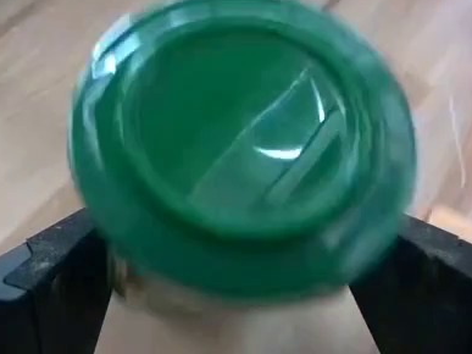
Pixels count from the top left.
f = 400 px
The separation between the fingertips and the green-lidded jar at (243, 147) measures 4.4cm.
